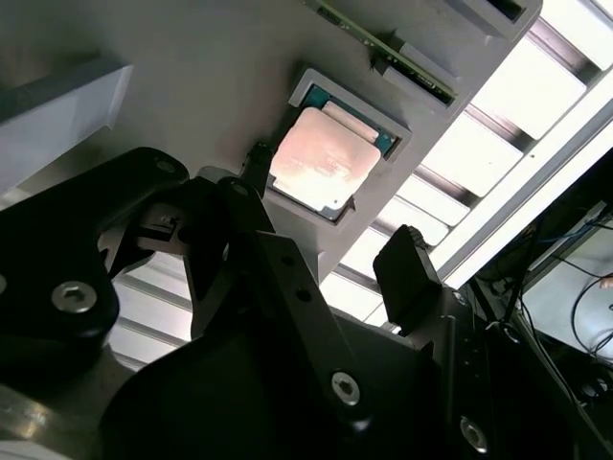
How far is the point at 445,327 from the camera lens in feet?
0.316

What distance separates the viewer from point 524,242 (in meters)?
1.140

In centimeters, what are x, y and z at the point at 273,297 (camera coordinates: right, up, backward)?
(-0.6, -1.4, -7.7)

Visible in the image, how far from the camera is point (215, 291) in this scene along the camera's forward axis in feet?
0.322

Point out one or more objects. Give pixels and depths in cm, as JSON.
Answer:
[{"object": "cpu", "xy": [324, 160], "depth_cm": 17.8}]

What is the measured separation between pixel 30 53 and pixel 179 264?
13.3 cm

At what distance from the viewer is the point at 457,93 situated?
0.151 m

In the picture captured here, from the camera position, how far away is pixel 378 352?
0.082 meters

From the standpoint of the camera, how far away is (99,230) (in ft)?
0.246

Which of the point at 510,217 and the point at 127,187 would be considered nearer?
the point at 127,187

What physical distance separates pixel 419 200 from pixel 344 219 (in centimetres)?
4.9

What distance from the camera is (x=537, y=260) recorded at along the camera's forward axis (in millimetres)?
998

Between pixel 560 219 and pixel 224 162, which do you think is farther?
pixel 560 219

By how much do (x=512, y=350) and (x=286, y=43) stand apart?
0.144 metres

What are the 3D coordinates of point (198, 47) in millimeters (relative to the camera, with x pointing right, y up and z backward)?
(-46, 79, -165)

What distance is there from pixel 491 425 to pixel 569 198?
1.277 metres

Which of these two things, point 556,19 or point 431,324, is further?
point 556,19

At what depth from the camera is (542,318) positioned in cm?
126.0
